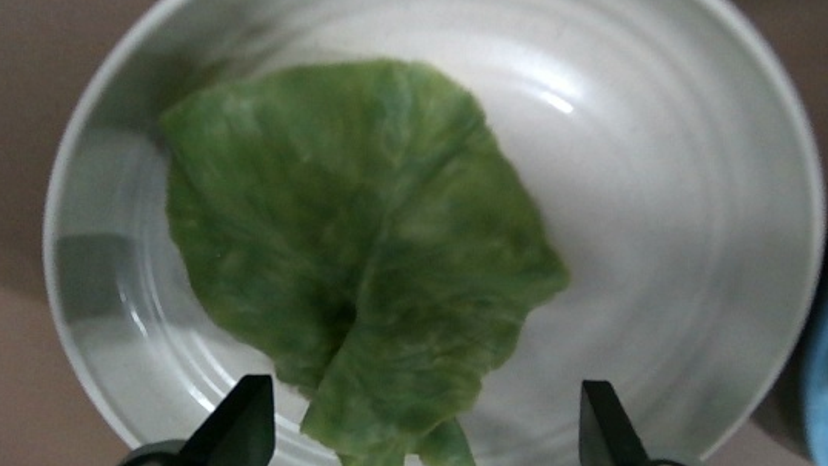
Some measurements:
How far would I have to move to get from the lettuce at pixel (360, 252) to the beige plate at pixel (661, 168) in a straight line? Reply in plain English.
Measured in 3D, the distance from the lettuce to the beige plate is 0.086 m.
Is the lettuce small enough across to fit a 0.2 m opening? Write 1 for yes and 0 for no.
1
